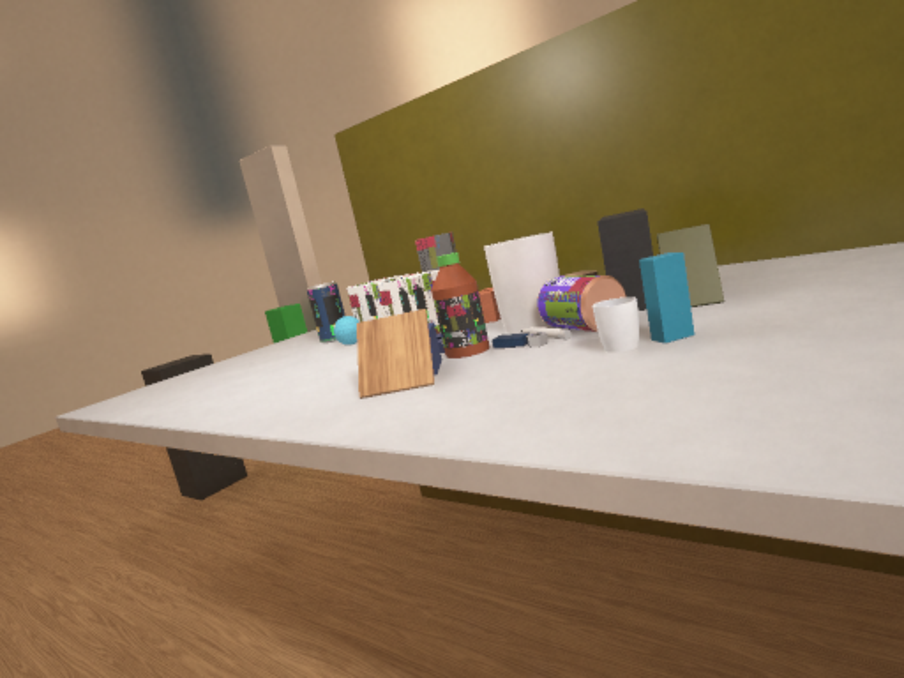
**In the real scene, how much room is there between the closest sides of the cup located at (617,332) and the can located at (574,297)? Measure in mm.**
55 mm

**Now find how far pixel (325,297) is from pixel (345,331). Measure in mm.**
141 mm

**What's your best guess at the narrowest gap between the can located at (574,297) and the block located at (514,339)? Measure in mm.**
42 mm

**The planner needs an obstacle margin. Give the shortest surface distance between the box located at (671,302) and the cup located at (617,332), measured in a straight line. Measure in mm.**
12 mm

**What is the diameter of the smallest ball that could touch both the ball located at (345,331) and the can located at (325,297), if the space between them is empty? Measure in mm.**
72 mm

